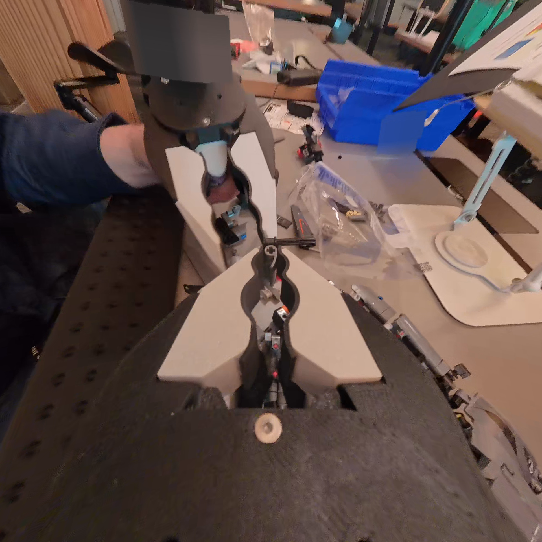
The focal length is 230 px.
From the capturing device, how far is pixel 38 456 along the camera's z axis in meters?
0.151

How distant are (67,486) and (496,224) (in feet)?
1.928

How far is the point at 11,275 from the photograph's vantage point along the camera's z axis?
0.248m

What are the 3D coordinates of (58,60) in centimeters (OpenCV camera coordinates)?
(-43.3, -42.9, 46.3)

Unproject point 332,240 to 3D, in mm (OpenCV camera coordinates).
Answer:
(90, -45, 330)

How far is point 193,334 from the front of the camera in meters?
0.075

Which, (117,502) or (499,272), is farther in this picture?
(499,272)

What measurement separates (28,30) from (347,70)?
0.668 m

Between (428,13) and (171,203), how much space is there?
3335mm

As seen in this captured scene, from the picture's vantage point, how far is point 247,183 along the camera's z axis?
0.179 meters

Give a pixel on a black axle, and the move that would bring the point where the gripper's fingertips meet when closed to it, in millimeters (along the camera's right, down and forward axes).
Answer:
(296, 242), offset (17, -5, 6)

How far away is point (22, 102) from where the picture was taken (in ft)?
5.819

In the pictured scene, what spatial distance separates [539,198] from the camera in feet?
4.716

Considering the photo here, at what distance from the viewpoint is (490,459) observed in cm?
15.7

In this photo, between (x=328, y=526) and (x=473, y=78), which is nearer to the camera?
(x=328, y=526)

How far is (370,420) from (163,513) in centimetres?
4.3

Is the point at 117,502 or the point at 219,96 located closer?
the point at 117,502

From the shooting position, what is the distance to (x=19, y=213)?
0.333 m
